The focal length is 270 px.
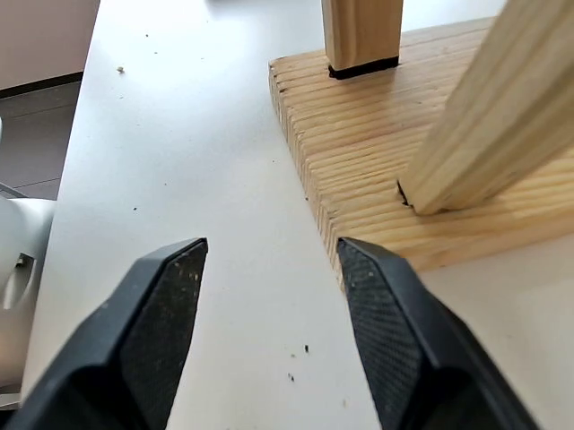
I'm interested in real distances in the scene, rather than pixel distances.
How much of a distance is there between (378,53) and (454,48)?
0.052 meters

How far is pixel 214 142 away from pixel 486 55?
0.466ft

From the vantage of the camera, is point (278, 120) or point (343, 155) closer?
point (343, 155)

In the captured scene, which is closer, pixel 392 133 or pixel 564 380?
pixel 564 380

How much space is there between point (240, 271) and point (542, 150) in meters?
0.116

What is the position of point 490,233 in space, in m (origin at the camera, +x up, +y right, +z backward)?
(-0.001, 0.083, -0.108)

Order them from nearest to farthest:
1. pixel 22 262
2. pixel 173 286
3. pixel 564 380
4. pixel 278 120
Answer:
pixel 173 286
pixel 564 380
pixel 22 262
pixel 278 120

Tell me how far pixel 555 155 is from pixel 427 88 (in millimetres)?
93

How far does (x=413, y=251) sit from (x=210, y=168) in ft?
0.391

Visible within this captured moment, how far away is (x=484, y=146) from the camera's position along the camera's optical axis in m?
0.078

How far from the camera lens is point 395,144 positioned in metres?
0.134

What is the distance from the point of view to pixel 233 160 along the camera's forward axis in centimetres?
16.7

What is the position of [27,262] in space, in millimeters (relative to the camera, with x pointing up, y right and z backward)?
(-17, -128, -136)

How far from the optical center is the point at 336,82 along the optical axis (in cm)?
16.0

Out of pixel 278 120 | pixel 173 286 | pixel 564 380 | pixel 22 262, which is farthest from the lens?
pixel 278 120

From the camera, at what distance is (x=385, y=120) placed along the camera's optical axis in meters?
0.143

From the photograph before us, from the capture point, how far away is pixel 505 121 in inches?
2.79

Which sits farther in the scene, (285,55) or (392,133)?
(285,55)

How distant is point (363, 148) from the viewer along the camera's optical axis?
0.444ft

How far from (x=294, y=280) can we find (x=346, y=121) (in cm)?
8.9

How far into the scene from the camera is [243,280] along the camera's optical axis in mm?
128

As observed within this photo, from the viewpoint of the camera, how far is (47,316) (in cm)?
12.7

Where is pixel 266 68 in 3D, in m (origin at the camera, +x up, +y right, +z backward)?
(0.120, -0.011, -0.203)
